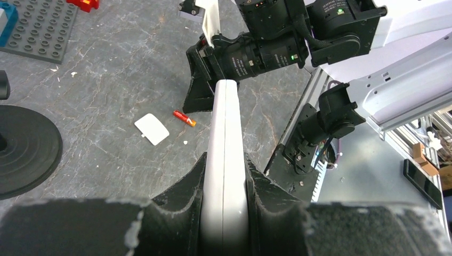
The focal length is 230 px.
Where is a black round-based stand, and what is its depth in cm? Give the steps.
Pixel: (30, 137)
Edges: (31, 110), (31, 189)
Apparent size = 189 - 110 = 79 px
Real size ≈ 9.9 cm
Depth = focal length * real size / apparent size = 230 * 9.9 / 79 = 28.8 cm
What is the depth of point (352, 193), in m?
0.542
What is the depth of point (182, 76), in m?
0.455
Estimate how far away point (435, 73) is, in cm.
34.3
